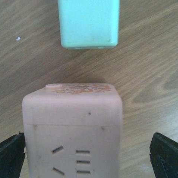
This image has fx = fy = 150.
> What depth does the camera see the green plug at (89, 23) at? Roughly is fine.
The depth is 0.10 m.
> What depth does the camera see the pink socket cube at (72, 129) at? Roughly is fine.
The depth is 0.08 m.
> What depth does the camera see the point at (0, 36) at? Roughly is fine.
The depth is 0.13 m.
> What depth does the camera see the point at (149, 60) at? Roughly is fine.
The depth is 0.12 m.
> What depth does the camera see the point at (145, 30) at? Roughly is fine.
The depth is 0.12 m.
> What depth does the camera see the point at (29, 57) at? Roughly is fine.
The depth is 0.13 m.
